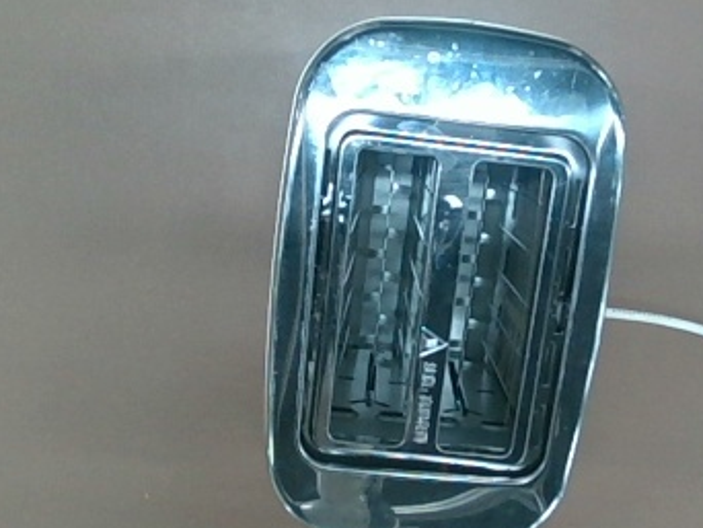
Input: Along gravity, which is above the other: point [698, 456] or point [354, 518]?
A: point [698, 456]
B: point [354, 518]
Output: B
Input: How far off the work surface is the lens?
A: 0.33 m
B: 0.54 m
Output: B
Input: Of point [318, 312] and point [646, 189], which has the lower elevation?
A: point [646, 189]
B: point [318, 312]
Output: A
